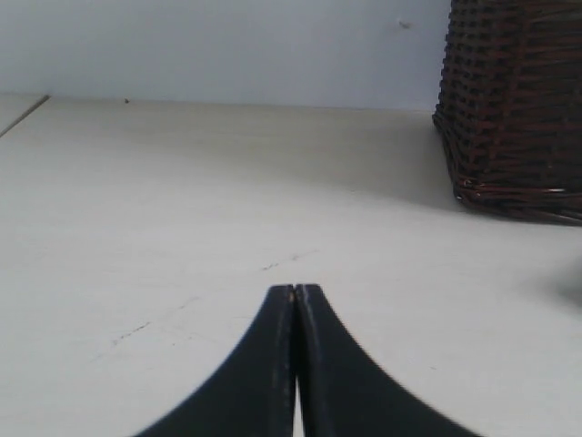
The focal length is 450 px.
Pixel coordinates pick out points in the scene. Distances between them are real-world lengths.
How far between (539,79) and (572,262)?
6.23 inches

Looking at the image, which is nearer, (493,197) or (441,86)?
(493,197)

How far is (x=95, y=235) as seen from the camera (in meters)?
0.40

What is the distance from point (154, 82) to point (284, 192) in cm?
30.4

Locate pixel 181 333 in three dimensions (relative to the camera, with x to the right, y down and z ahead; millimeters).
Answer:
(-76, 95, 316)

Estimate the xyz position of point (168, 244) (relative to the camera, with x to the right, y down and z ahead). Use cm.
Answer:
(-10.6, 4.1, 39.5)

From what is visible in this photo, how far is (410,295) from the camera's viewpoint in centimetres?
35.2

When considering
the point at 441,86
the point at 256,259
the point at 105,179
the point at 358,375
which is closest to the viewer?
the point at 358,375

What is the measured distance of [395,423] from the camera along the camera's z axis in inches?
2.36

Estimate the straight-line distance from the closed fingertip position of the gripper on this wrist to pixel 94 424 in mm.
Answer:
209

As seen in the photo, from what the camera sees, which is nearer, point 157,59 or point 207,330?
point 207,330

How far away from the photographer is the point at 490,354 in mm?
309

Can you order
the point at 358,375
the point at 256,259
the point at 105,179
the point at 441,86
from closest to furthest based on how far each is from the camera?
the point at 358,375 < the point at 256,259 < the point at 105,179 < the point at 441,86

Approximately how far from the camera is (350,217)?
0.43m

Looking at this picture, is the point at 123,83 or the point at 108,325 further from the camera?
the point at 123,83

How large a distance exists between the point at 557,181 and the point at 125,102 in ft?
1.81

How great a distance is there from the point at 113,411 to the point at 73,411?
0.02 meters

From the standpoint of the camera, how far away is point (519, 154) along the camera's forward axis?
0.40 meters

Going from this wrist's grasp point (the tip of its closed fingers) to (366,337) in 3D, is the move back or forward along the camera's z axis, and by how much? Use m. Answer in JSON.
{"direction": "forward", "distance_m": 0.198}

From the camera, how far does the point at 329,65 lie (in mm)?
616

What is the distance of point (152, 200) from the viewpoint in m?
0.45

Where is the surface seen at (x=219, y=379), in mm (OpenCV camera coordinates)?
(-12, 30, 74)

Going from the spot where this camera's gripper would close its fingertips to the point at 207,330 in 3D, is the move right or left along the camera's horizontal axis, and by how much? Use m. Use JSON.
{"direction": "left", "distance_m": 0.060}

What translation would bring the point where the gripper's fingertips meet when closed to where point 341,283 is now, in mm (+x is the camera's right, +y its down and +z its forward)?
(40, 37, 241)

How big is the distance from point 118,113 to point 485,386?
0.54m

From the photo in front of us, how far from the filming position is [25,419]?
26.4 centimetres

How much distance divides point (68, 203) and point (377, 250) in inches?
11.85
